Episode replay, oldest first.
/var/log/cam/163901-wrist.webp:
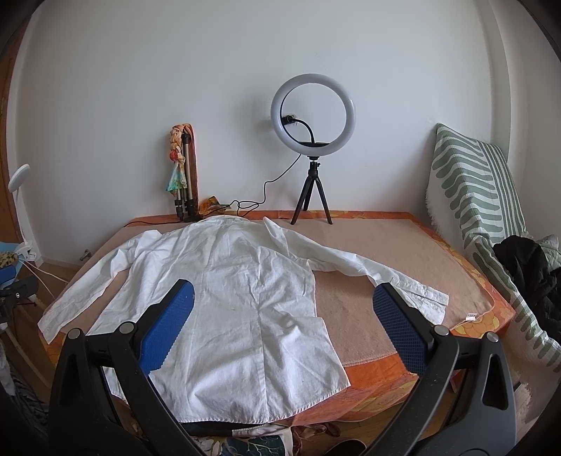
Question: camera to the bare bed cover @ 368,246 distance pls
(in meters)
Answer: ~0.562m

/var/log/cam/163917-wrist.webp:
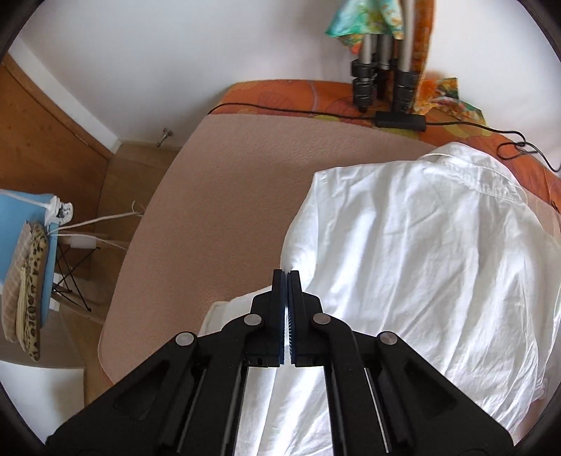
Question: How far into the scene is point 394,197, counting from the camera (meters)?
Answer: ~0.179m

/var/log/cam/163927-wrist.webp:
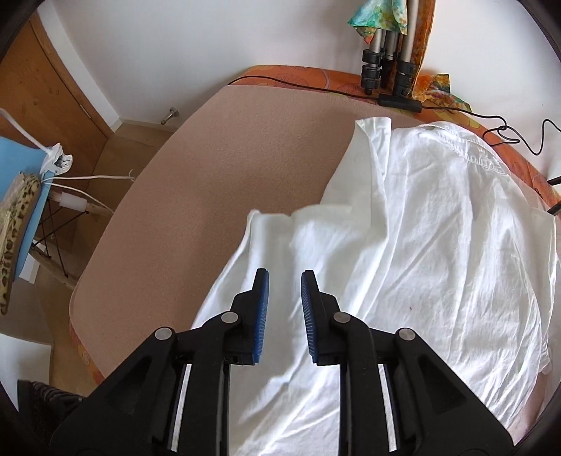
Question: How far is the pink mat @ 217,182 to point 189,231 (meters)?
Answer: ~0.063m

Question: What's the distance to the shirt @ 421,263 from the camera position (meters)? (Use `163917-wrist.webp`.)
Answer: ~0.155m

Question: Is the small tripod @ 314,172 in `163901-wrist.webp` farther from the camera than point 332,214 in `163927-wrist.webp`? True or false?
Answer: True

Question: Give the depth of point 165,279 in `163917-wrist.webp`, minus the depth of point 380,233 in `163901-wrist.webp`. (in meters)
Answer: -0.403m

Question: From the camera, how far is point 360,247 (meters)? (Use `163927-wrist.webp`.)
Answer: ~0.157m

